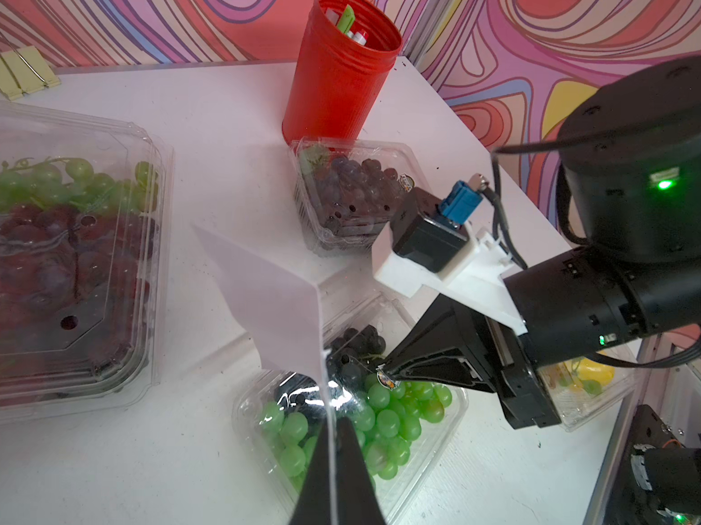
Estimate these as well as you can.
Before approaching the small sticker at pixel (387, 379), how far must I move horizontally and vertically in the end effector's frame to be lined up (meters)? right by 0.045 meters, then down by 0.109 meters
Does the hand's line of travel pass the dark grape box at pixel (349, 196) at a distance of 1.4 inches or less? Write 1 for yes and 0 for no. 1
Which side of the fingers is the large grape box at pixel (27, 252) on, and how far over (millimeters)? left by 201 millimeters
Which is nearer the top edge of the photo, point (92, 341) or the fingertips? point (92, 341)
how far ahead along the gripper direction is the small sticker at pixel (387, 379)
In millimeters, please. roughly 125 millimeters
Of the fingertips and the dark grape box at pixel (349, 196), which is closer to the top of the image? the dark grape box at pixel (349, 196)
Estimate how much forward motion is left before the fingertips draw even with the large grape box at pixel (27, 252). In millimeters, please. roughly 117 millimeters
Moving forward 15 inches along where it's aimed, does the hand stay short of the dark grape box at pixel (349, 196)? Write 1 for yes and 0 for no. 0
